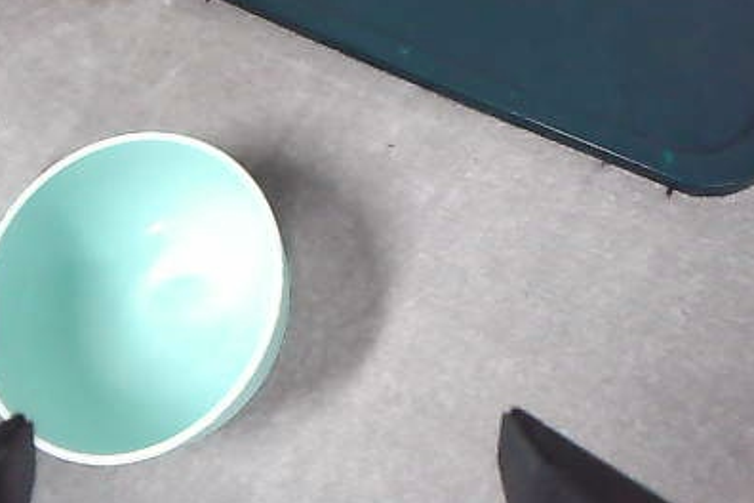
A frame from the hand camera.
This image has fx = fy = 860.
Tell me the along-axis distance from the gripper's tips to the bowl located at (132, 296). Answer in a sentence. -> Counting only the direction the gripper points, the bowl located at (132, 296) is ahead of the jaw tips by 20.5 cm.
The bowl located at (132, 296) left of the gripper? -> yep
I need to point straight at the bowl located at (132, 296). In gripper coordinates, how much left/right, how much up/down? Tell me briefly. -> You'd move 5.4 cm left and 7.4 cm down.
